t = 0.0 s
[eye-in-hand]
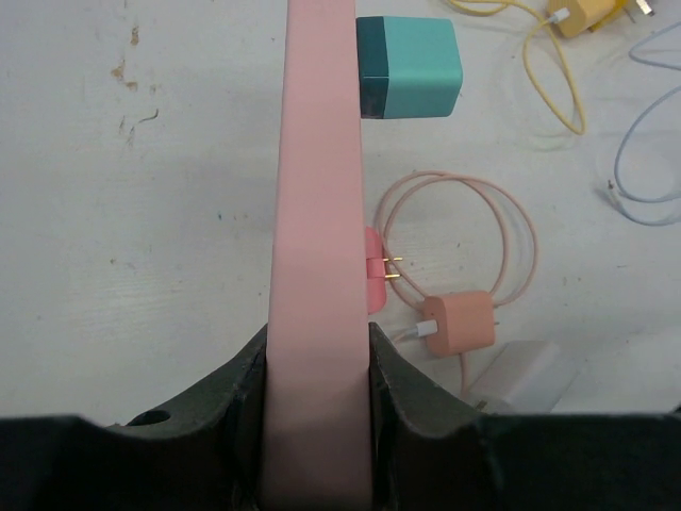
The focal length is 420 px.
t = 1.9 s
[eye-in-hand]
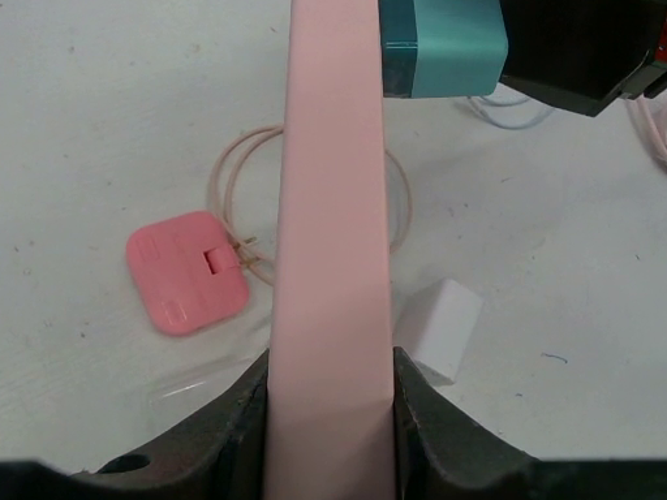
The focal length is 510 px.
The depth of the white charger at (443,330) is eleven inches.
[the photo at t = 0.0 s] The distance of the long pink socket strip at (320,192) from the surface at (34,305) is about ten inches.
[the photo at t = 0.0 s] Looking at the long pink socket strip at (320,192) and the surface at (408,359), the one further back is the surface at (408,359).
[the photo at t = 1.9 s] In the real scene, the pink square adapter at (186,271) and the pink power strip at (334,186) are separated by seven inches, point to point.
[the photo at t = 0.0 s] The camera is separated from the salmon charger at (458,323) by eleven inches.
